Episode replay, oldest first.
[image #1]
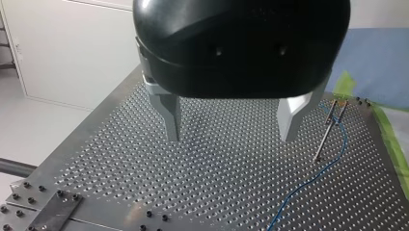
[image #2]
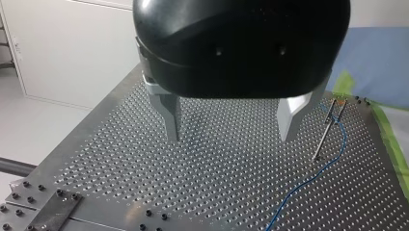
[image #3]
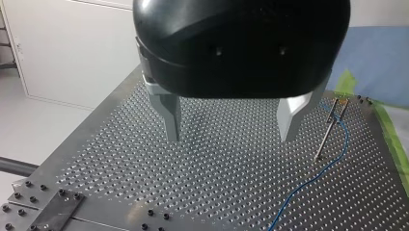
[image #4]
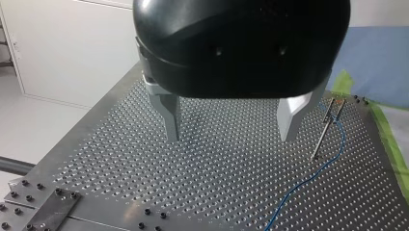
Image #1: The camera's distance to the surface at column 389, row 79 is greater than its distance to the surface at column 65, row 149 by 547mm.
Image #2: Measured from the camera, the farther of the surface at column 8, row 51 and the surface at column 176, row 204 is the surface at column 8, row 51.
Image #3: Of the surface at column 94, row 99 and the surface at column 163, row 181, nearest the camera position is the surface at column 163, row 181.
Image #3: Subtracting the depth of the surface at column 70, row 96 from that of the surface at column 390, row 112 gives -929mm.
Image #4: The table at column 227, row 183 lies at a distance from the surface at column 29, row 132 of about 1537mm.
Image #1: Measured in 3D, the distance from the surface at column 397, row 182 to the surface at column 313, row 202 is 248mm.
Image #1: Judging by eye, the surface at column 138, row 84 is 933mm from the camera.
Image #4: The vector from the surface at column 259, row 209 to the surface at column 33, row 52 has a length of 1741mm.
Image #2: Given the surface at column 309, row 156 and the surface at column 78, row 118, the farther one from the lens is the surface at column 78, row 118.
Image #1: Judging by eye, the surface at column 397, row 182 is 699mm from the camera.
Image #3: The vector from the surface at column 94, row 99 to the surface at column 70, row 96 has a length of 175mm.
